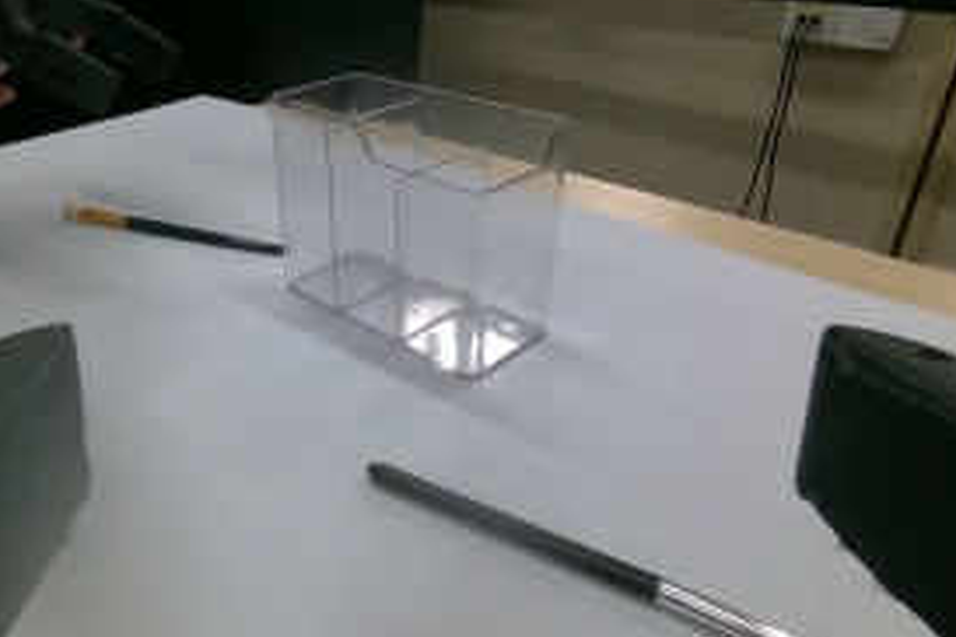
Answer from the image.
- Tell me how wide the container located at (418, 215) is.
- 13.2cm
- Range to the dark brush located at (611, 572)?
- 22.7cm
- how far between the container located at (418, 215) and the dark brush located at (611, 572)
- 14.8cm
